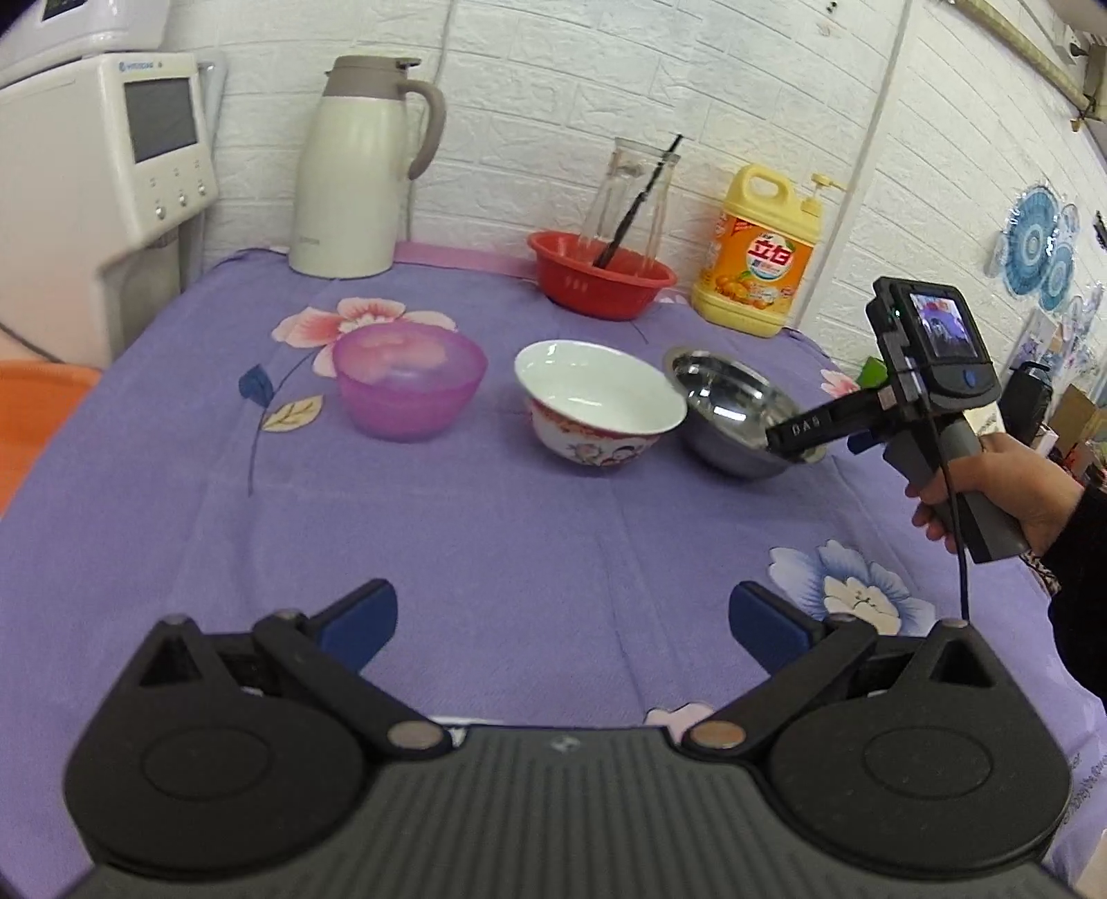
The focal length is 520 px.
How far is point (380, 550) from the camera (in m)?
0.242
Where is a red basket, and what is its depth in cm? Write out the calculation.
Pixel: (616, 294)
Opposite edges: (536, 261), (655, 296)
Apparent span = √((655 - 536)² + (296 - 261)²) = 124 px
Real span ≈ 14.2 cm
Depth = focal length · real span / apparent span = 520 · 14.2 / 124 = 59.5 cm
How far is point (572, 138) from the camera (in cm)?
59.2
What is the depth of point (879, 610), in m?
0.292
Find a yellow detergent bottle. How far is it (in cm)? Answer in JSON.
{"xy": [766, 235], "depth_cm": 61.5}
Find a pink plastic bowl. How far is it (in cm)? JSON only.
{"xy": [405, 366], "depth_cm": 36.0}
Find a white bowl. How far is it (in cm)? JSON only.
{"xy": [597, 404], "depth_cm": 37.6}
